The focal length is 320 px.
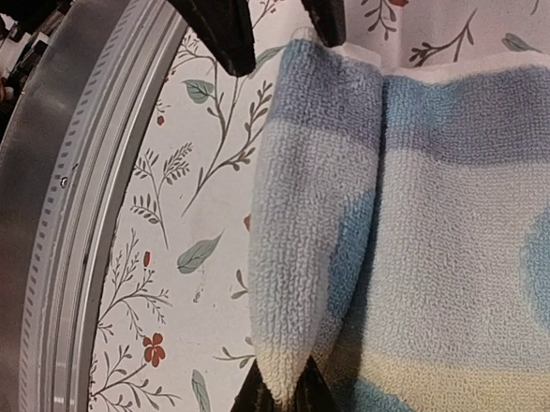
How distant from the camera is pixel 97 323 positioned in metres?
0.174

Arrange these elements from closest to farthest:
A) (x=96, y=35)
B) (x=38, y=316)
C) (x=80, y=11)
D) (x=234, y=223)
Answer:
(x=234, y=223) → (x=38, y=316) → (x=96, y=35) → (x=80, y=11)

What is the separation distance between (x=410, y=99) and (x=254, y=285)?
85mm

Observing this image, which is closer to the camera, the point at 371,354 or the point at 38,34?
the point at 371,354

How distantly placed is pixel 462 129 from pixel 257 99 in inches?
3.88

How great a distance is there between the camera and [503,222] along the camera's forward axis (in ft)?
0.263

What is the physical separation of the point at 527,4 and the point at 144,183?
230 mm

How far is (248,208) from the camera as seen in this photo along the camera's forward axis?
0.457ft

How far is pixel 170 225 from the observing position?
0.161 metres

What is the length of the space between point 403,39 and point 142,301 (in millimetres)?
186

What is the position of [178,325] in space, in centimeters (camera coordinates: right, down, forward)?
(-4.7, 5.8, 14.2)

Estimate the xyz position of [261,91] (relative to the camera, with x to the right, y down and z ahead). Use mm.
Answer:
(-7, -58, 155)

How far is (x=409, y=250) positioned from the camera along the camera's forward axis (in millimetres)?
88

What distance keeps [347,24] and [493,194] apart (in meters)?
0.110

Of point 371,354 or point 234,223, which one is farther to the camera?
point 234,223

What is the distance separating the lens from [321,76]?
0.318 feet

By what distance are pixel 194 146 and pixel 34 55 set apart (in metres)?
0.644

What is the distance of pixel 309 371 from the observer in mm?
78

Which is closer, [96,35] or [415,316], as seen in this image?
[415,316]

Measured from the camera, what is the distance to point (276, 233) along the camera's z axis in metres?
0.082

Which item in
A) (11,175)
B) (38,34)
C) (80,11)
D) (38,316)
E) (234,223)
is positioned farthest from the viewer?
(38,34)

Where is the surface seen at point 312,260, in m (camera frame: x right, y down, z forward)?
(0.010, 0.014, 0.082)

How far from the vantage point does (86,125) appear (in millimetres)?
244
